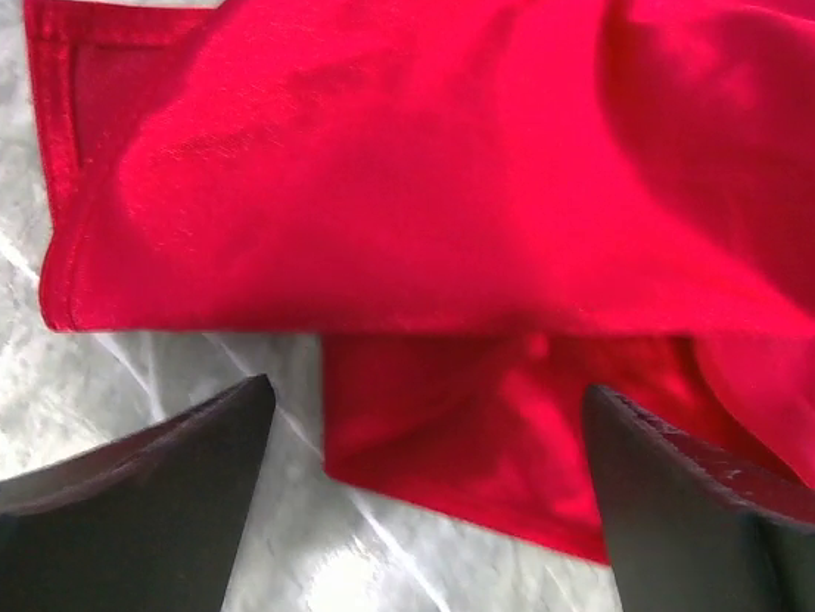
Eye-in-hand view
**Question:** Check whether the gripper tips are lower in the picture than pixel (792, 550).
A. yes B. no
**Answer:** B.

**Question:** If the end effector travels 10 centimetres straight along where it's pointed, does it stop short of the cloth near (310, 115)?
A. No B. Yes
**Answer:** A.

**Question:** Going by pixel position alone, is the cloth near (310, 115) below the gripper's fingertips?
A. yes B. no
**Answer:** B.

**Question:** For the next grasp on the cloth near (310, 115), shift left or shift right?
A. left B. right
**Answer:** A.

